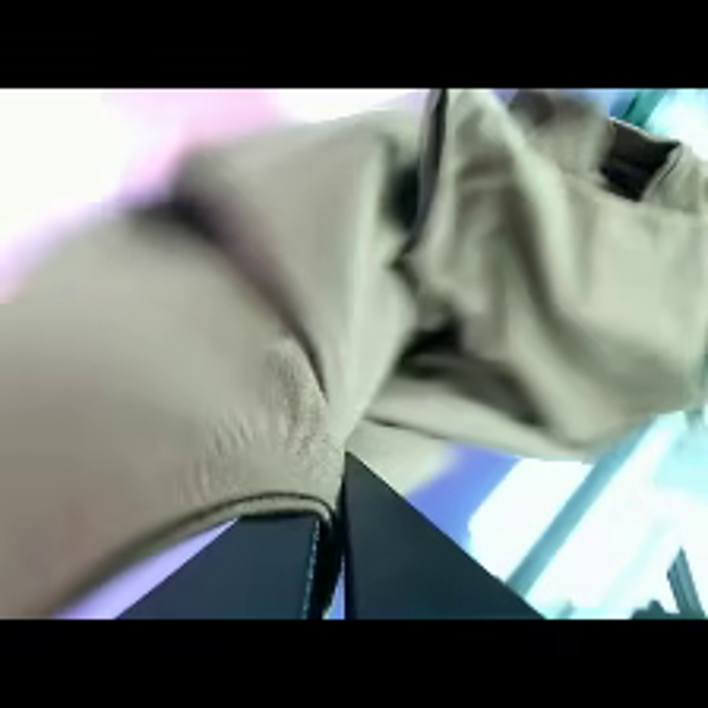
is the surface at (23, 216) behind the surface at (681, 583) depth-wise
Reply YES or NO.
NO

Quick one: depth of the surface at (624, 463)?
847 mm

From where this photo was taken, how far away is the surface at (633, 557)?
834 mm

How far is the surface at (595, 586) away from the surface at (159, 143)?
601 mm

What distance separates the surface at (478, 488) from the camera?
680 mm

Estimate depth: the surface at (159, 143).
479 mm

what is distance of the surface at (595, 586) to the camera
771 mm

